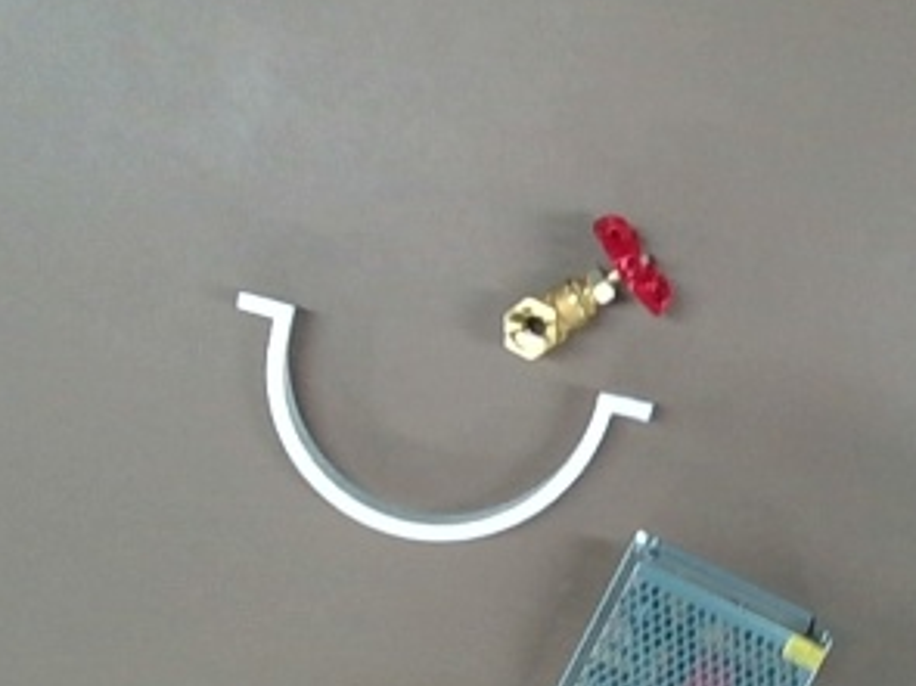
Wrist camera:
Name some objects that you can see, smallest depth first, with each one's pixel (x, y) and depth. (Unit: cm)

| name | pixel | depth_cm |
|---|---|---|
| white curved plastic handle | [296, 442] | 55.8 |
| brass valve | [535, 327] | 56.3 |

